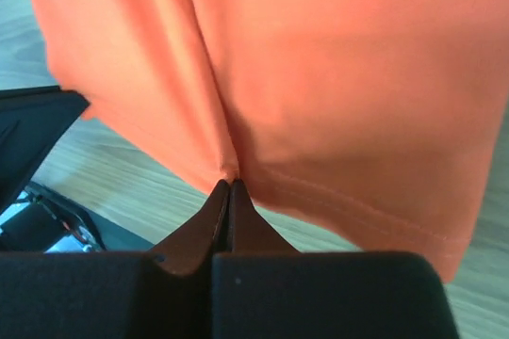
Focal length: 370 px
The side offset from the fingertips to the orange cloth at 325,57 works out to 2.8 cm right.
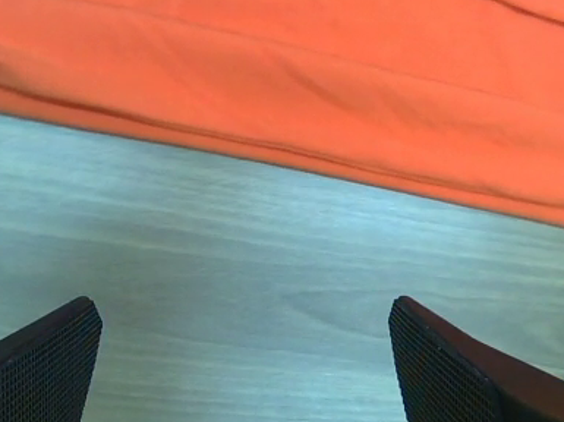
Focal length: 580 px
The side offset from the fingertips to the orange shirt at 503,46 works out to 12.8 cm right.
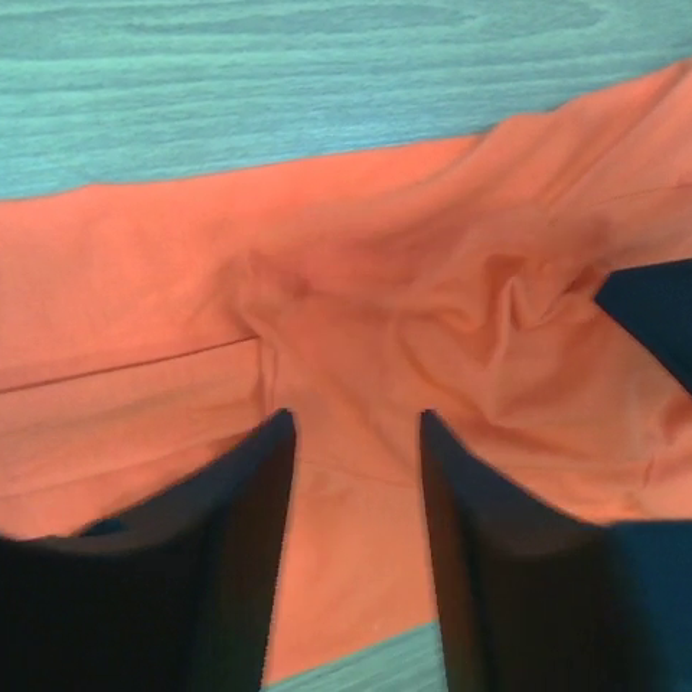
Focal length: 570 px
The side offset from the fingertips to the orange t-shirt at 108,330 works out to 9.0 cm left.
